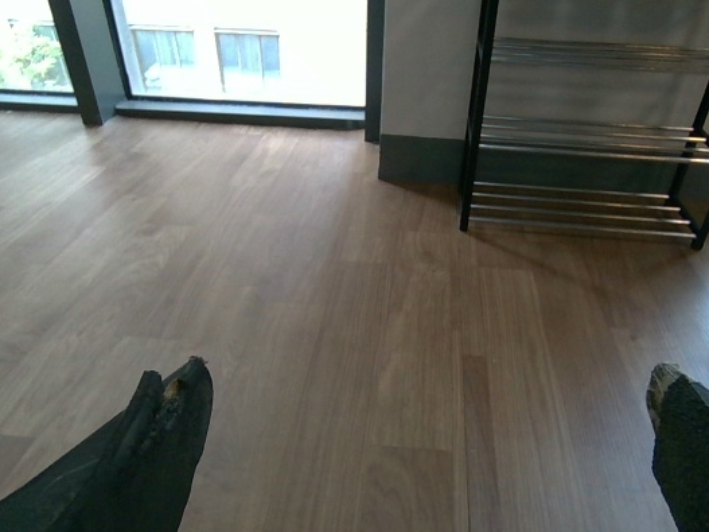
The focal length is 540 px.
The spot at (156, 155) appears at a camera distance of 1409 millimeters.
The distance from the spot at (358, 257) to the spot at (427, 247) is 136 millimeters.
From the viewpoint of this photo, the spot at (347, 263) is 993 millimeters away.
